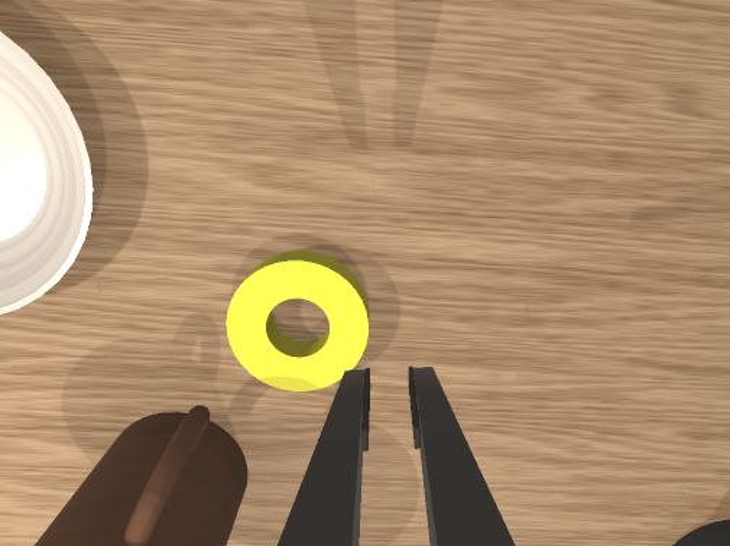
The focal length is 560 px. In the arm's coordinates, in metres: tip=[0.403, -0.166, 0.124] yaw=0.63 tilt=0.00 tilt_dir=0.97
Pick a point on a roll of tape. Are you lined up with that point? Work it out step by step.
Roll of tape: pixel (284, 351)
Spot straight below the gripper: (385, 261)
Error right in the image ≈ -0.053 m
Error up in the image ≈ -0.041 m
Image right, in the arm's axes = (cos(yaw), sin(yaw)) = (cos(0.63), sin(0.63)) = (0.808, 0.589)
Image up, in the arm's axes = (-sin(yaw), cos(yaw)) = (-0.589, 0.808)
Move = error right * image right + error up * image up = -0.053 * (0.808, 0.589) + (-0.041) * (-0.589, 0.808) = (-0.019, -0.064) m
Target = tip + move = (0.403, -0.166) + (-0.019, -0.064) = (0.384, -0.230) m
Length of the move = sqrt((-0.019)^2 + (-0.064)^2) = 0.067 m
Lined up (within 0.02 m)? 0.067 >= 0.02, so no
